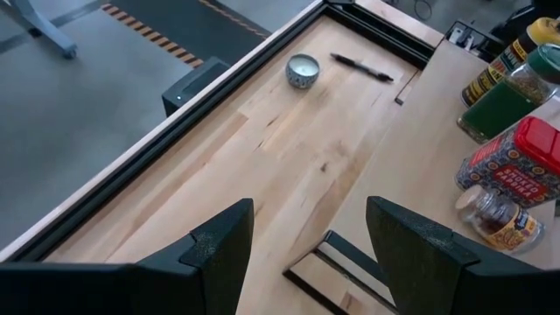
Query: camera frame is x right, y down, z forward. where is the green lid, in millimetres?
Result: 245, -94, 262
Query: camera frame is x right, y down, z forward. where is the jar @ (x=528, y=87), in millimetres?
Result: 246, -72, 280
